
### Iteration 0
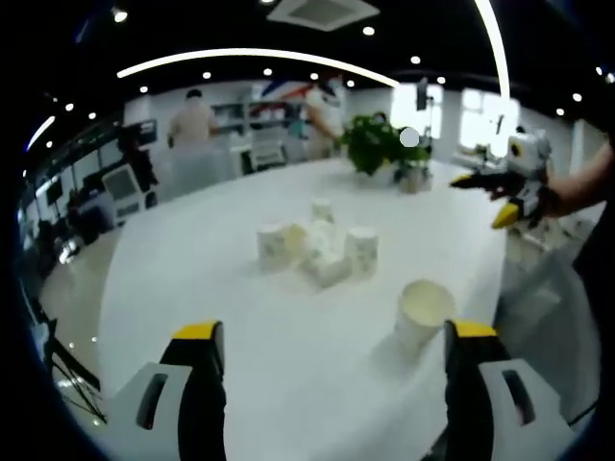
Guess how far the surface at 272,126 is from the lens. 185.6 inches
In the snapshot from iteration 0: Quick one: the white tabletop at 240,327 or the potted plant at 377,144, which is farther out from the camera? The potted plant
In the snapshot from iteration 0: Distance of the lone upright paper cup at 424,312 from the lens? 8.3 inches

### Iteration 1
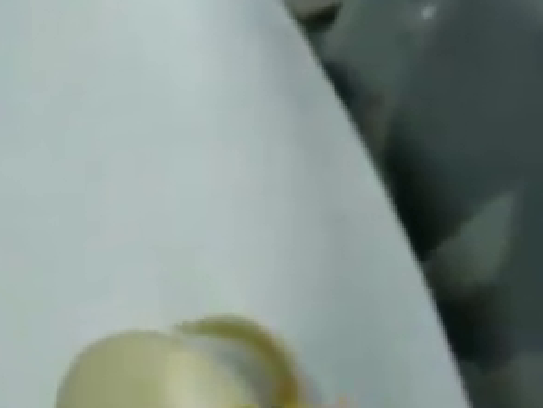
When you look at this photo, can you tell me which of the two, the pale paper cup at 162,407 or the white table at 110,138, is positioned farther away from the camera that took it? The white table

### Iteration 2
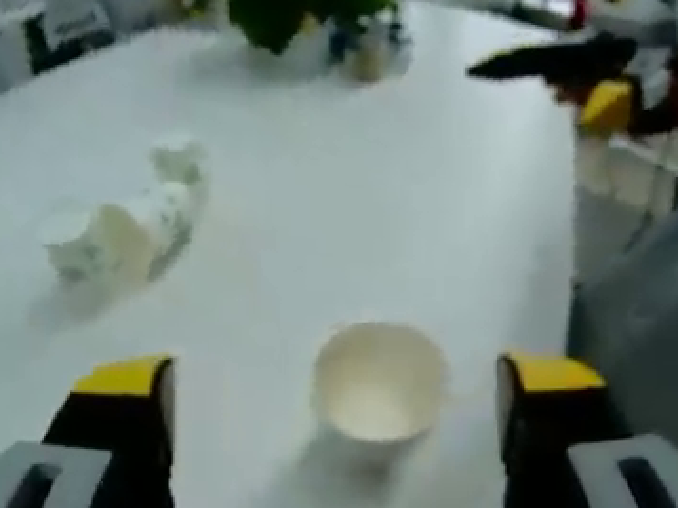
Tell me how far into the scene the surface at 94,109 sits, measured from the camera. 24.3 inches

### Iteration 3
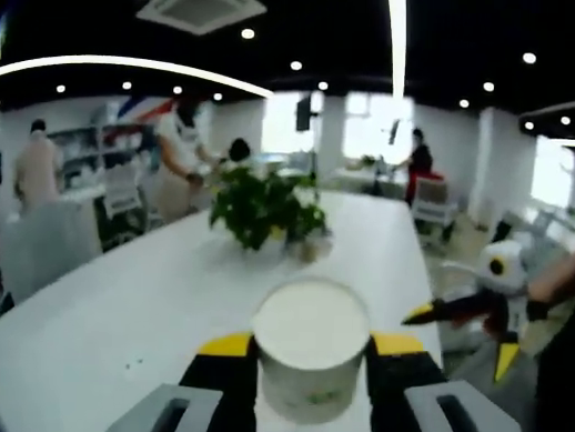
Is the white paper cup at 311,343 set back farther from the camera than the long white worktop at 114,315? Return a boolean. False
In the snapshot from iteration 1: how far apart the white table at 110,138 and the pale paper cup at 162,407 10.2 inches
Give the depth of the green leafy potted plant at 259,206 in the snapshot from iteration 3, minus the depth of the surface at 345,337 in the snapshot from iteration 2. 18.1 inches
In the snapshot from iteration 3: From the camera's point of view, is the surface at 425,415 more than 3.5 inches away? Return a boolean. False
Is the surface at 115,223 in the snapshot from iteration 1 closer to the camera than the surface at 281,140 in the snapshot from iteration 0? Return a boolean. True
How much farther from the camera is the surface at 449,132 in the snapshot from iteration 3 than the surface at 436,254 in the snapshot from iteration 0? 138.5 inches
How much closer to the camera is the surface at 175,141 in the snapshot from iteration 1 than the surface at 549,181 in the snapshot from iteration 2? 9.1 inches
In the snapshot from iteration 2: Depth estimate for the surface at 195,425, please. 10.5 inches
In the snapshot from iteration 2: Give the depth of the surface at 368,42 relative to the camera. 27.6 inches
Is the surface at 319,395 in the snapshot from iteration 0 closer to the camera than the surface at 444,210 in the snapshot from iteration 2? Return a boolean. True
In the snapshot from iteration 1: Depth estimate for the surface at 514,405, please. 8.1 inches
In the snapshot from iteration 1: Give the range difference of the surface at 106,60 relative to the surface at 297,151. 2.2 inches
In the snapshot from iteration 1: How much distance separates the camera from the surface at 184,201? 10.9 inches
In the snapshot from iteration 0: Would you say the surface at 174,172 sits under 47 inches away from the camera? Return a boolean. True
